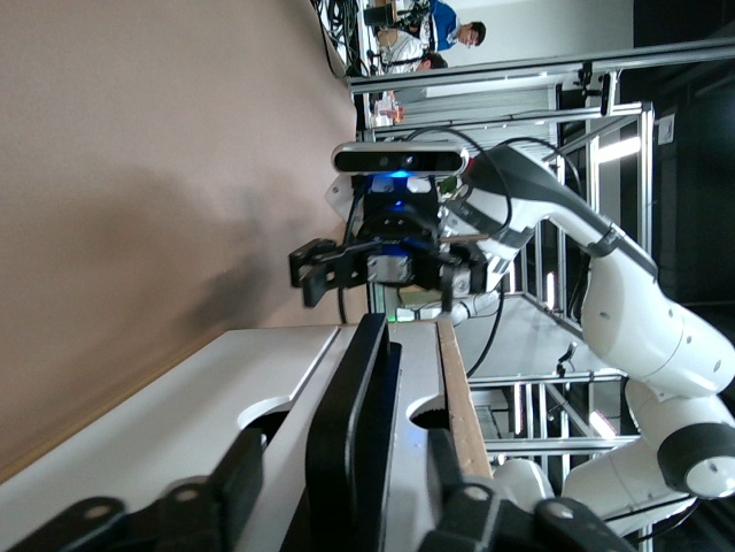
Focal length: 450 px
The z-distance from the camera to the point at (365, 520) is 14.6 cm.
The z-distance from the camera to the point at (464, 273) is 38.4 cm.
The z-distance from the camera to the point at (241, 158) is 48.3 cm.
The z-distance from the camera to the point at (400, 185) is 39.7 cm.
The z-distance from the camera to the point at (369, 495) is 15.8 cm.
The z-distance from the camera to the point at (80, 459) is 19.4 cm.
